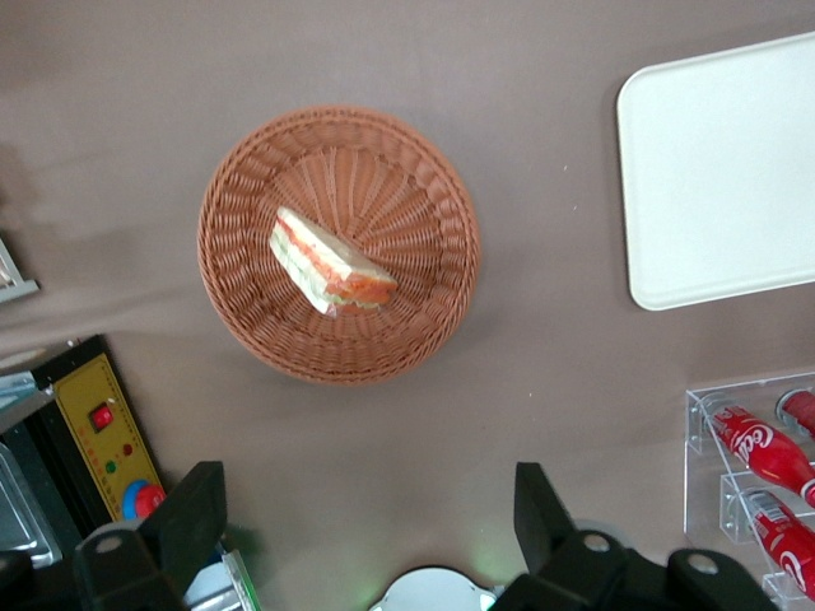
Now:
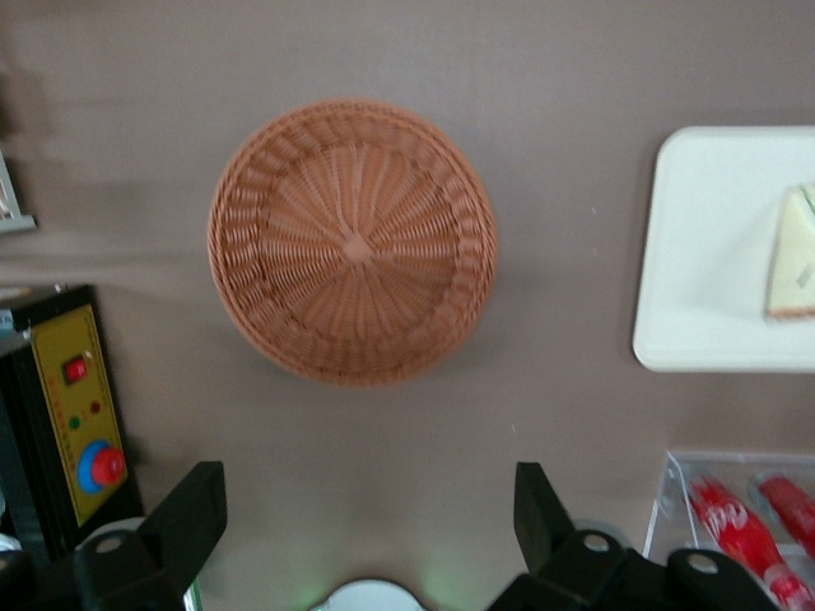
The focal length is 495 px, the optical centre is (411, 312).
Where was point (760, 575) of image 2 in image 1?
[796, 491]
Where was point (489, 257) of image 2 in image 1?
[471, 232]
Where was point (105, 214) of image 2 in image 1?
[100, 265]
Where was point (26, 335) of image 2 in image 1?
[49, 392]
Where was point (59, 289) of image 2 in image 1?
[72, 344]
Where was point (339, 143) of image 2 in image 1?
[307, 152]
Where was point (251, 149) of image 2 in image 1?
[224, 175]
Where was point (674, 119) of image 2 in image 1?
[627, 62]
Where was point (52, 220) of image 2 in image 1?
[53, 280]
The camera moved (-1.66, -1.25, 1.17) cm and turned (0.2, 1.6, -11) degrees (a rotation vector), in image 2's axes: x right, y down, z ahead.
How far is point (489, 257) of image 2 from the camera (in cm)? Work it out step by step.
Same point in image 1: (471, 232)
Lens distortion: small
Without the rotation = (471, 232) rotated by (-0.2, -1.6, 11) degrees = (471, 246)
Parallax in x = 471 - 489 = -18 px
Pixels from centre = 471 - 411 = 60 px
Depth = (focal length * move right - pixels from centre * move ahead) / parallax = (495 * (-1.66) - 60 * 1.17) / (-18) = (-821.7 - 70.2) / (-18) = -891.9 / (-18) = 49.5 cm
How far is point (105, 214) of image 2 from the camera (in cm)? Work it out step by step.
Same point in image 1: (100, 265)
Lens distortion: small
Without the rotation = (100, 265) rotated by (-0.2, -1.6, 11) degrees = (96, 205)
Parallax in x = 96 - 105 = -9 px, too small to triangulate
Estimated depth ~ 55.2 cm
